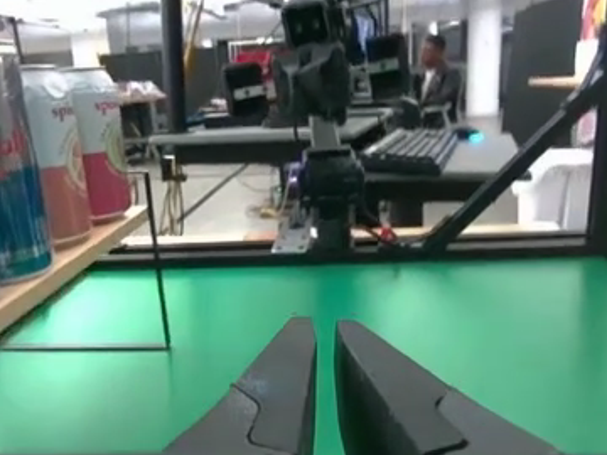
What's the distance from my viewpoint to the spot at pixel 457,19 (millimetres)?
4262 mm

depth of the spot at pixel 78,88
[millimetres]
409 mm

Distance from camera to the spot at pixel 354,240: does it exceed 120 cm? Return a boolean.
false

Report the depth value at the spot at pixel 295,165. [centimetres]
75.7 cm

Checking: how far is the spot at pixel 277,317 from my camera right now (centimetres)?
60.4 cm

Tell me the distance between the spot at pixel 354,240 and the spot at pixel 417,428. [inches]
29.5 in

